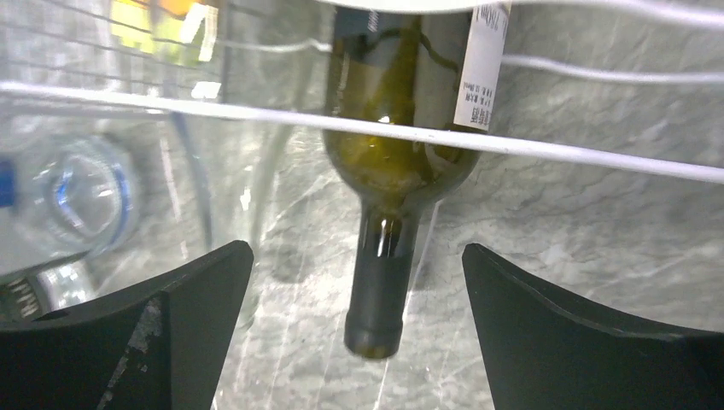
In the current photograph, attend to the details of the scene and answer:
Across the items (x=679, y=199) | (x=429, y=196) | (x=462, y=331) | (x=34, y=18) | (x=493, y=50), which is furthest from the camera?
(x=34, y=18)

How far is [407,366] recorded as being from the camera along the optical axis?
24.0cm

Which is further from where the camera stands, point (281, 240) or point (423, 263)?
point (281, 240)

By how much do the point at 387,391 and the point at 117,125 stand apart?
0.904ft

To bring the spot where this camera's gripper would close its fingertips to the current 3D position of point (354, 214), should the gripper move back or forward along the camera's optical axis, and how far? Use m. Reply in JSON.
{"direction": "forward", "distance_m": 0.086}

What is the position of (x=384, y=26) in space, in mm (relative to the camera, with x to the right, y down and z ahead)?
(6, -66, 138)

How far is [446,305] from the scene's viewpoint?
22.7 cm

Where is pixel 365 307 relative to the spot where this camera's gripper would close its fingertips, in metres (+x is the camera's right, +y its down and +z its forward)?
(0.004, 0.032, 0.029)

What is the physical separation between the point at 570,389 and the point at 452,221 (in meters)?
0.151

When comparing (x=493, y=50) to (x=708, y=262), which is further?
(x=708, y=262)

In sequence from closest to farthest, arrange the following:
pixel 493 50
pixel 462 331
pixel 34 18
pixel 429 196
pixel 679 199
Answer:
pixel 493 50 → pixel 429 196 → pixel 679 199 → pixel 462 331 → pixel 34 18

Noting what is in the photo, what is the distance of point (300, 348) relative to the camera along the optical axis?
26.1 centimetres

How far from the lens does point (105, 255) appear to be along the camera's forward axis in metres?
0.301

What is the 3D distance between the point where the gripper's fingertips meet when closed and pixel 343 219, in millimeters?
89

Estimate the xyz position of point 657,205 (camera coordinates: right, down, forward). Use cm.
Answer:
(14.8, 0.1, 18.8)

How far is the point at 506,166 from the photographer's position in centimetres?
20.5

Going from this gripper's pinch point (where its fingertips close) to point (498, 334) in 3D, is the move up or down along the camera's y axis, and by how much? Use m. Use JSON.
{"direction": "down", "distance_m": 0.020}

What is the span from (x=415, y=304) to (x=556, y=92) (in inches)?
5.72

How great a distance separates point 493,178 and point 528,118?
0.036 metres

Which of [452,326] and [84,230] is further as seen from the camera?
[84,230]

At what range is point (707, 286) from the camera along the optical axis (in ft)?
0.615

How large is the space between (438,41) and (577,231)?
13.3 cm

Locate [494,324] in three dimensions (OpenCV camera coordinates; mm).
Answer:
(38, 37, 112)

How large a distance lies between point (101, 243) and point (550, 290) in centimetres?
32.0

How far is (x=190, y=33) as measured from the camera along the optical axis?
22.4 cm

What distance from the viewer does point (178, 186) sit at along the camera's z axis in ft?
0.885

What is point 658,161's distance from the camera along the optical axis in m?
0.184
